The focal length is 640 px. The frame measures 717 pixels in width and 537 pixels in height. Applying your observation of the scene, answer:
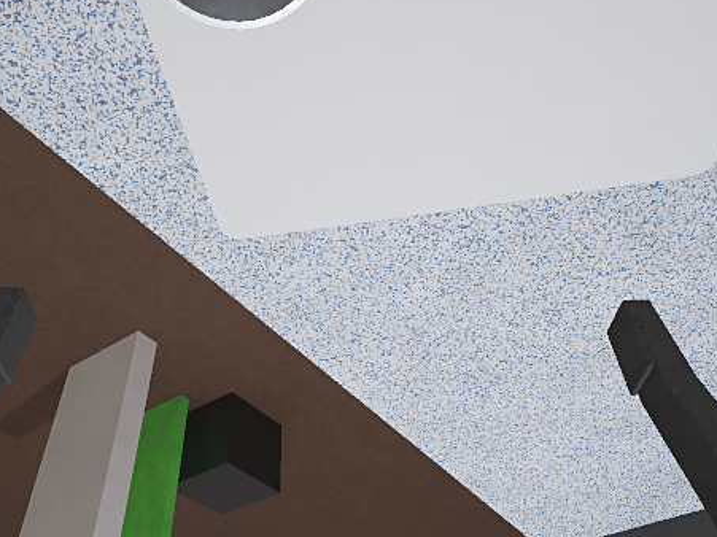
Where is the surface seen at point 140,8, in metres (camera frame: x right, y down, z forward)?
(-0.126, -0.150, 0.358)

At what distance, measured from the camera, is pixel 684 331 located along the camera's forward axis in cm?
61.8

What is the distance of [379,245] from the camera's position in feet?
1.666

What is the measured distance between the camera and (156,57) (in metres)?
0.381

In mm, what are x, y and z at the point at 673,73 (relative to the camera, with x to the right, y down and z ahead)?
(202, -126, 418)

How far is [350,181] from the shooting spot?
460 millimetres

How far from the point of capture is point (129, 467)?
1.677 m

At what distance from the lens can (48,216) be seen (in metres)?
1.595

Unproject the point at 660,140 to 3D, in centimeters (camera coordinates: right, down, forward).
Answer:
(21.1, -9.0, 45.6)

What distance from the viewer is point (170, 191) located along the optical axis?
453 mm

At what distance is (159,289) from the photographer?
1817mm

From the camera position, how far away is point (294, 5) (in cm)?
25.1
